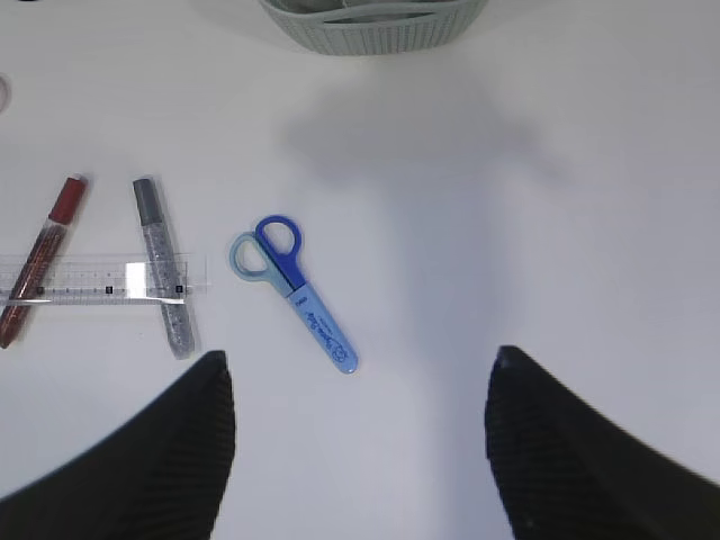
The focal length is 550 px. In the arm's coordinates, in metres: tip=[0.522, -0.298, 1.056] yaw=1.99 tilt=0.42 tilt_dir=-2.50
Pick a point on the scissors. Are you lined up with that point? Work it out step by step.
Scissors: at (281, 272)
Spot straight below the gripper: (386, 277)
Error right in the image ≈ -0.074 m
Error up in the image ≈ 0.004 m
Image right, in the arm's axes = (cos(yaw), sin(yaw)) = (cos(1.99), sin(1.99)) = (-0.407, 0.913)
Image up, in the arm's axes = (-sin(yaw), cos(yaw)) = (-0.913, -0.407)
Move = error right × image right + error up × image up = -0.074 × (-0.407, 0.913) + 0.004 × (-0.913, -0.407) = (0.026, -0.069) m
New position = tip + move = (0.522, -0.298) + (0.026, -0.069) = (0.548, -0.367) m
Length of the move = √(0.026² + (-0.069)²) = 0.074 m
Lined up (within 0.02 m)? 0.074 ≥ 0.02, so no
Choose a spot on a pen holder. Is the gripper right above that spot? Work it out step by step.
Pen holder: at (380, 27)
Spot straight below the gripper: (386, 277)
Error right in the image ≈ -0.001 m
Error up in the image ≈ 0.150 m
Image right, in the arm's axes = (cos(yaw), sin(yaw)) = (cos(1.99), sin(1.99)) = (-0.407, 0.913)
Image up, in the arm's axes = (-sin(yaw), cos(yaw)) = (-0.913, -0.407)
Move = error right × image right + error up × image up = -0.001 × (-0.407, 0.913) + 0.150 × (-0.913, -0.407) = (-0.137, -0.062) m
New position = tip + move = (0.522, -0.298) + (-0.137, -0.062) = (0.385, -0.360) m
Length of the move = √((-0.137)² + (-0.062)²) = 0.150 m
Lined up (within 0.02 m)? 0.150 ≥ 0.02, so no
